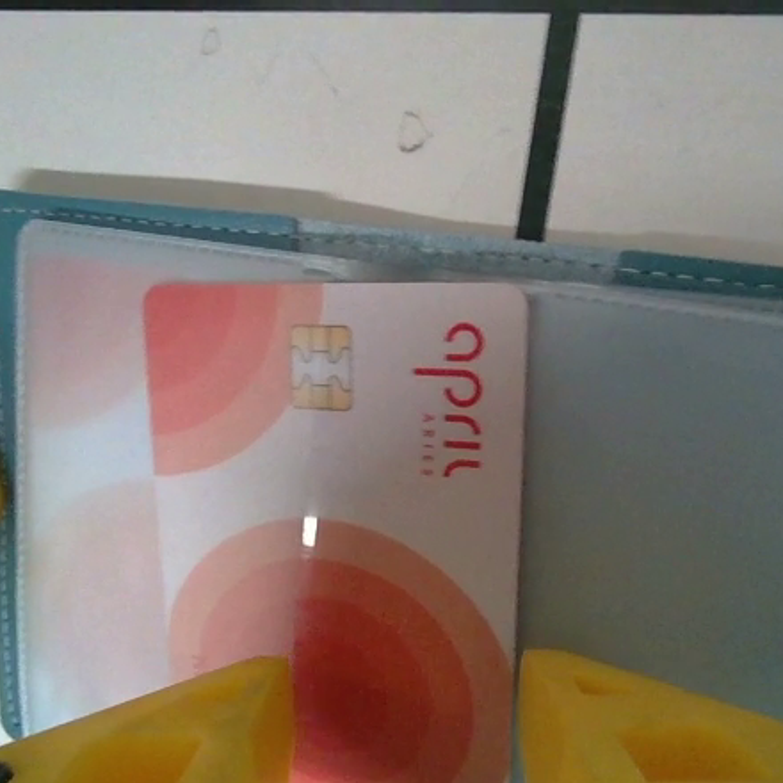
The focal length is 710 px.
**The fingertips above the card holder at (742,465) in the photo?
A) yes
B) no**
B

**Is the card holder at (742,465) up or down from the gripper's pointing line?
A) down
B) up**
B

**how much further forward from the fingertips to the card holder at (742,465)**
0.6 cm

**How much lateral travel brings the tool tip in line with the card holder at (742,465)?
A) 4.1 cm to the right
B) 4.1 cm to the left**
A

